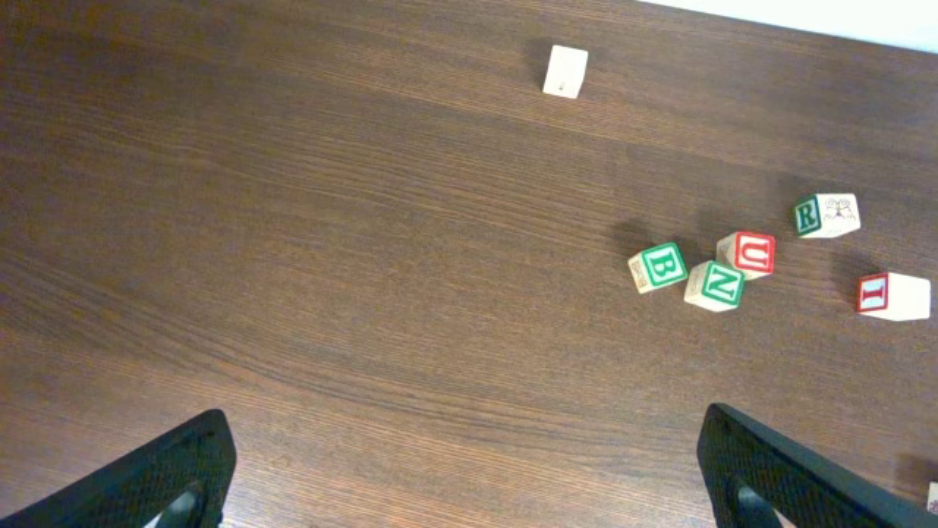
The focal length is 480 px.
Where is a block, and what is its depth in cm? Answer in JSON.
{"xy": [894, 294], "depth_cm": 36.2}
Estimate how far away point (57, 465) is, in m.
0.369
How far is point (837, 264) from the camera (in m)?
0.399
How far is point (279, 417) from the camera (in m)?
0.376
